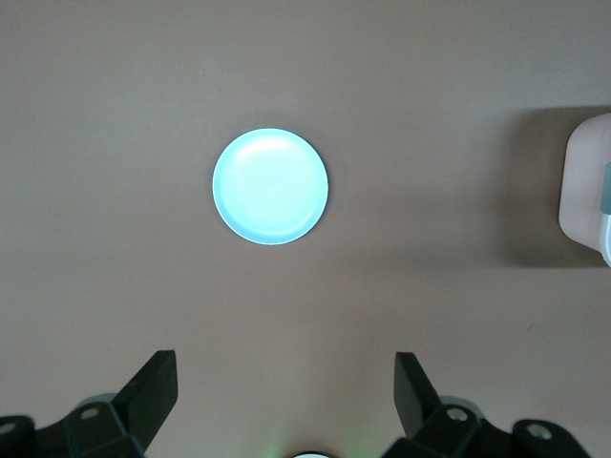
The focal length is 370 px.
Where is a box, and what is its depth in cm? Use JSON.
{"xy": [584, 191], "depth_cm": 51.3}
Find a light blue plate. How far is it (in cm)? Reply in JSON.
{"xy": [270, 186], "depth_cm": 60.2}
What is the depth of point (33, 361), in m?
0.698
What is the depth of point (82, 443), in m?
0.092
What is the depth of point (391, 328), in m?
0.652
